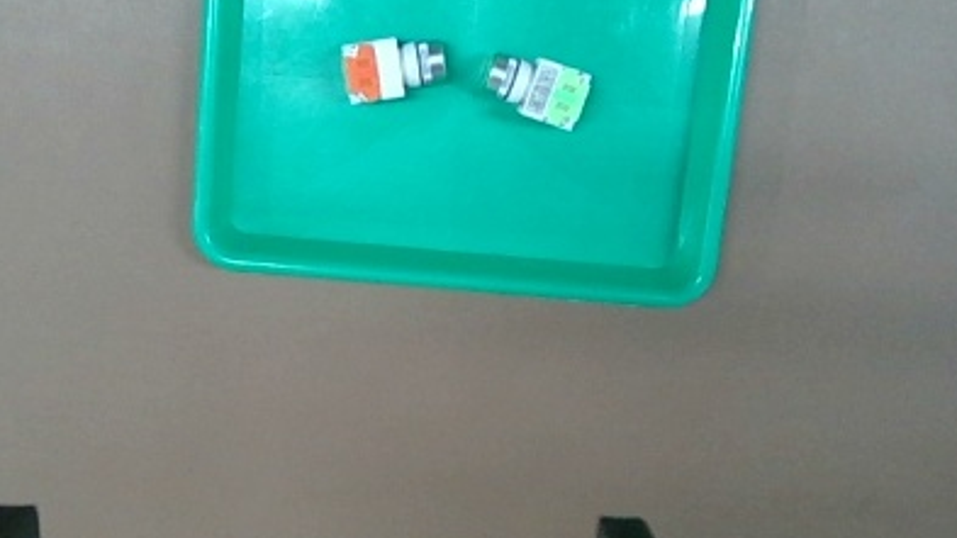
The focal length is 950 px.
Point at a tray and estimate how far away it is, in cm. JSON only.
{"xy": [325, 208], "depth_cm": 63.0}
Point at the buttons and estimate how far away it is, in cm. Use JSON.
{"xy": [388, 69], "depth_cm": 58.2}
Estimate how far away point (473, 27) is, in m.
0.607
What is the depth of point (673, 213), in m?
0.626
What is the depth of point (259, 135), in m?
0.622
